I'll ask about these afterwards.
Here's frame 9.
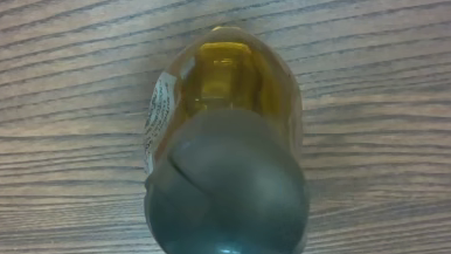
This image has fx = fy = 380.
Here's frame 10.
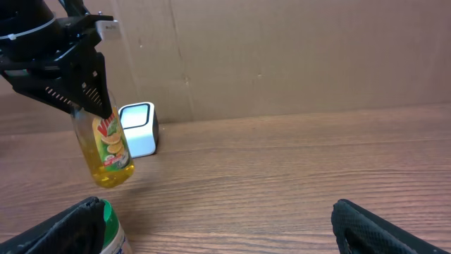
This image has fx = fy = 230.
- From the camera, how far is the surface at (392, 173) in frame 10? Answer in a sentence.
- The camera is separated from the surface at (392, 173) in frame 10 by 36.4 cm.
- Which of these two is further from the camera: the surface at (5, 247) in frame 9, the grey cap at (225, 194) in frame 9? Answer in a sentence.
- Between the surface at (5, 247) in frame 9 and the grey cap at (225, 194) in frame 9, the object deeper in the scene is the surface at (5, 247) in frame 9.
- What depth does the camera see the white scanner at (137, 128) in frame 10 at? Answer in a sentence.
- Looking through the camera, the white scanner at (137, 128) in frame 10 is about 49.8 cm away.
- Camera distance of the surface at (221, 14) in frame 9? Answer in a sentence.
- The distance from the camera to the surface at (221, 14) in frame 9 comes out to 21.7 cm.
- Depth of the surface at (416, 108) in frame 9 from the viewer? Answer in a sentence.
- From where the picture was taken, the surface at (416, 108) in frame 9 is about 23.2 cm away.
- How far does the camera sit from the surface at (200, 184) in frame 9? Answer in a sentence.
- The surface at (200, 184) in frame 9 lies at roughly 6.7 cm from the camera.
